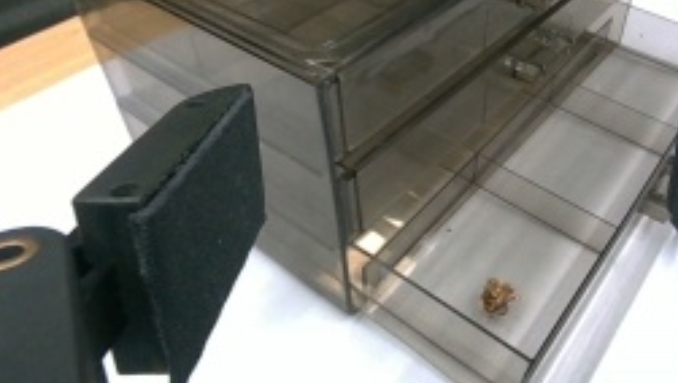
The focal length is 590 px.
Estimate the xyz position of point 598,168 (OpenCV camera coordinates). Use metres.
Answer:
(0.119, -0.010, 0.255)

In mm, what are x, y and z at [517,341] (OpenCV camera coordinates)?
(63, 53, 203)

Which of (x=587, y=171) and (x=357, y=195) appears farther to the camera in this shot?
(x=587, y=171)

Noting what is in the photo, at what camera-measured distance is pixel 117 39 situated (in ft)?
0.730

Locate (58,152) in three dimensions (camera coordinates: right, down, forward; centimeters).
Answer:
(-13.1, -1.9, 30.0)

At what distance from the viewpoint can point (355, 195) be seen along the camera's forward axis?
0.182 m

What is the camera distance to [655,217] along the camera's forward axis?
0.723ft

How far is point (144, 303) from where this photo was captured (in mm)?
73

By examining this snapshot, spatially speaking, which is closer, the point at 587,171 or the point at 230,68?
the point at 230,68

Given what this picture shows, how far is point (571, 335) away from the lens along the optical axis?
0.662 ft

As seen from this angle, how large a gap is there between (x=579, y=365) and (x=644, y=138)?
124 millimetres

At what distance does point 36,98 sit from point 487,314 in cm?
26.1

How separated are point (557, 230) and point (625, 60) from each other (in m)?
0.141

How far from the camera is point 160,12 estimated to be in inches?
7.39

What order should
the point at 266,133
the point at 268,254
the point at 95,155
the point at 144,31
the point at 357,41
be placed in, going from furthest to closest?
the point at 95,155, the point at 268,254, the point at 144,31, the point at 266,133, the point at 357,41

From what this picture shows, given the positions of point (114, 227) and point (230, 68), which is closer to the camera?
point (114, 227)

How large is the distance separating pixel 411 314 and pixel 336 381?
0.034 metres

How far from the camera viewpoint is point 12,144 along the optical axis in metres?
0.307

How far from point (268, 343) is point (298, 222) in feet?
0.152

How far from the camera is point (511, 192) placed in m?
0.239

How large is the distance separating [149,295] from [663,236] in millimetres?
218

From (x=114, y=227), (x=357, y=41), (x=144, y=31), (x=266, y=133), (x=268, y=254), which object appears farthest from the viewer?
(x=268, y=254)

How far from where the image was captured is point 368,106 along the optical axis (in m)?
0.167
